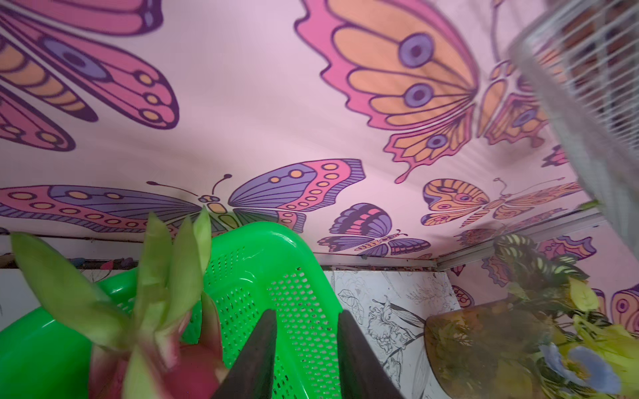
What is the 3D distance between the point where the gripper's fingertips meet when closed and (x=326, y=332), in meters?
0.19

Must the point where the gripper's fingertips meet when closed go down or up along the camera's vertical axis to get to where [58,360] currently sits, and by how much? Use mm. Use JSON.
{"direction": "down", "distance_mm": 54}

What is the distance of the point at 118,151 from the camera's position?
157 mm

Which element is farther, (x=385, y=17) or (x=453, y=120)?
(x=453, y=120)

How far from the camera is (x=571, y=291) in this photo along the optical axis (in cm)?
34.3

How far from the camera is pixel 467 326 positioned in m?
0.43

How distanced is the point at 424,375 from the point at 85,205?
1.890 feet

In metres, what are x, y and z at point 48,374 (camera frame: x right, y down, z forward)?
(-0.172, 0.111, 0.148)

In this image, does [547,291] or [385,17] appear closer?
[385,17]

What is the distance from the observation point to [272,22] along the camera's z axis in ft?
0.36

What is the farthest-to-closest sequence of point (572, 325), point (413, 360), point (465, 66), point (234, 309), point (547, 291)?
1. point (413, 360)
2. point (547, 291)
3. point (572, 325)
4. point (234, 309)
5. point (465, 66)

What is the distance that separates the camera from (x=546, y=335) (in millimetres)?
331

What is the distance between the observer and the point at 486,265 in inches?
25.00

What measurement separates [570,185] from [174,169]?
1.951ft

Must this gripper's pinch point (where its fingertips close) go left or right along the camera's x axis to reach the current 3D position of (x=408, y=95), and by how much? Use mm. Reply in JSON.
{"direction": "right", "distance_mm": 74}

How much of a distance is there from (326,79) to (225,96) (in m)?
0.06

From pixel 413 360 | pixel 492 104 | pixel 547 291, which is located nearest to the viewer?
pixel 492 104

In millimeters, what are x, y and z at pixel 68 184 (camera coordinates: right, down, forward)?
(-187, -8, 174)

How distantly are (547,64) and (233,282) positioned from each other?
35.1cm

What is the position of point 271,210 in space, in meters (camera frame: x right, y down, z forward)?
(-0.045, 0.017, 0.267)

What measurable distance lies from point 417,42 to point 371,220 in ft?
0.84

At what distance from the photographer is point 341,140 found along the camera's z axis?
0.19 metres

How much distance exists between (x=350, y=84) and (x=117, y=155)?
0.555ft

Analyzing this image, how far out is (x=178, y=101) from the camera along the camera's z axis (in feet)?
0.44

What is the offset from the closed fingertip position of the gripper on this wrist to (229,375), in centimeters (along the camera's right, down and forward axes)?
(-2.2, -0.4, -3.4)

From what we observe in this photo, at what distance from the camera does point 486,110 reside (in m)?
0.20

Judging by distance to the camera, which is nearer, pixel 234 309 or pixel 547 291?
pixel 234 309
